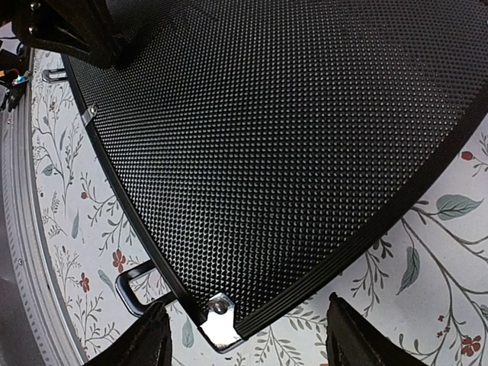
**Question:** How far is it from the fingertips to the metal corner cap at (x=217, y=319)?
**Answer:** Approximately 0.013 meters.

